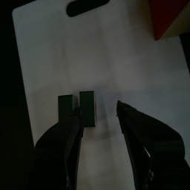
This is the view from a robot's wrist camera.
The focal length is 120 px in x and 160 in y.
**What distance is there between point 27,50 and the white board at 137,74 (cm)? Return JSON.**
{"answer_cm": 20}

**Camera-wise, point 82,70 or point 173,21, which is closer? Return JSON.**
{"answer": "point 173,21"}

**What's the distance from my viewpoint to point 157,84 (cm)? Return JSON.**
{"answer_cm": 19}

**What's the extra depth of point 146,36 beyond point 143,132 (cm)? Return JSON.**
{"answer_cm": 12}

